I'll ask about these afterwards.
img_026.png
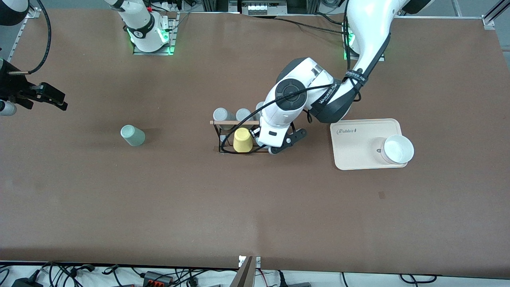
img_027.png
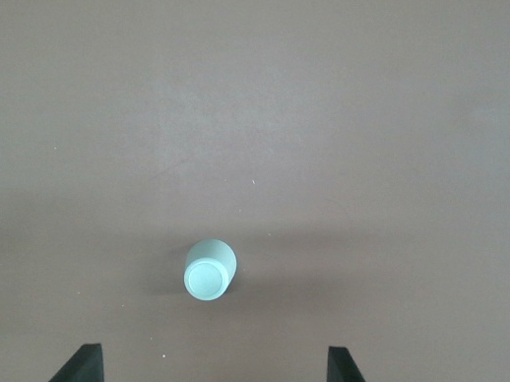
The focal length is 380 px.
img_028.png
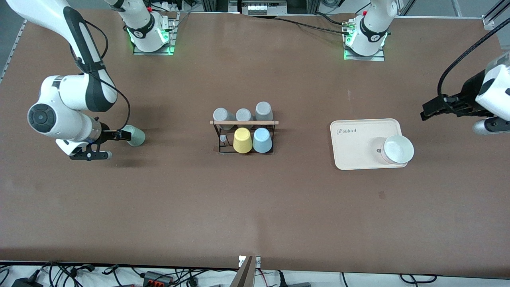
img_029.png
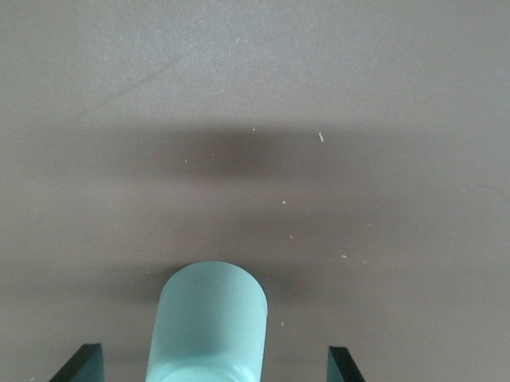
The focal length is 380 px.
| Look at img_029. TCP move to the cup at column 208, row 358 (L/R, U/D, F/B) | Left: 6 mm, down: 7 mm and forward: 11 mm |
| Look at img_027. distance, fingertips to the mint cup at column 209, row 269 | 317 mm |
